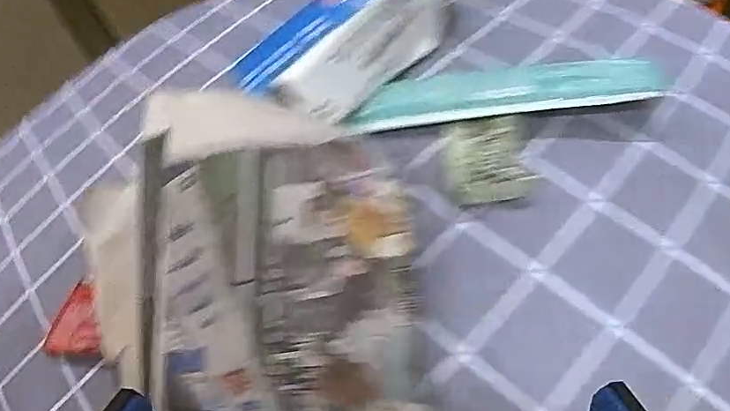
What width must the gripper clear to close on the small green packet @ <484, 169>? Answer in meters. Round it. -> Maybe 0.03 meters.
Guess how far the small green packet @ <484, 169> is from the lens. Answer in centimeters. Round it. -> I'd say 20 centimeters.
